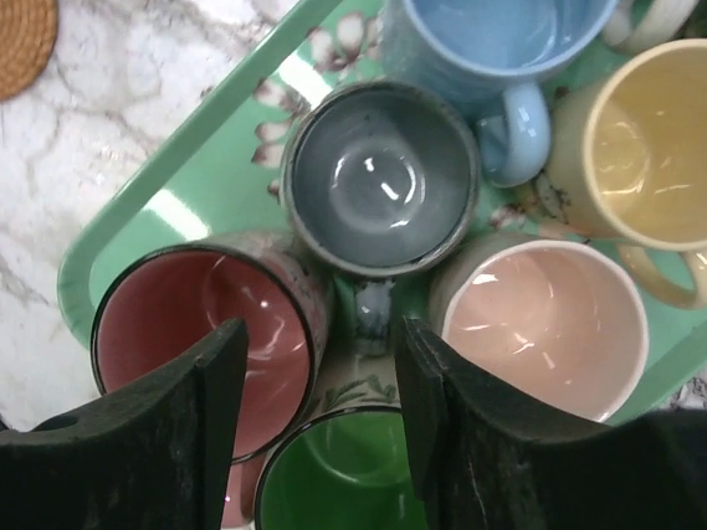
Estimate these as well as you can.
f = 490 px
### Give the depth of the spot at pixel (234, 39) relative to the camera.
11.2 inches

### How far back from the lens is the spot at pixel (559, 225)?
10.2 inches

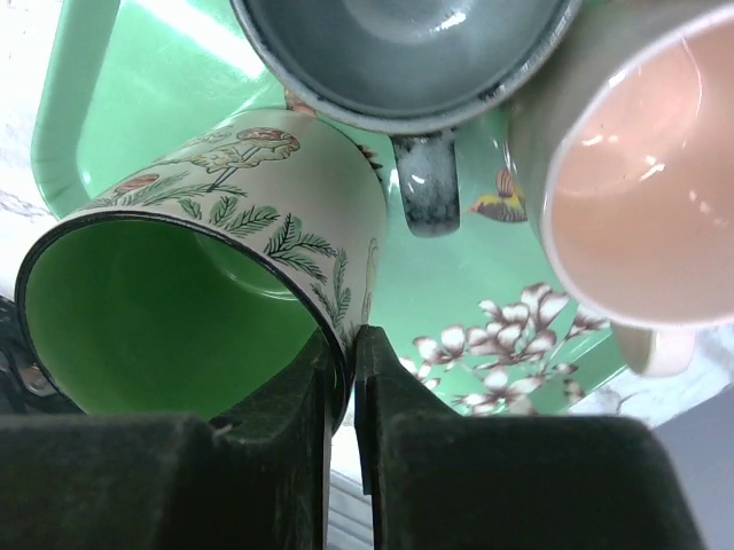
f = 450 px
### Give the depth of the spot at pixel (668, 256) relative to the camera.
6.1 inches

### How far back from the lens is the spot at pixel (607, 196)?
7.7 inches

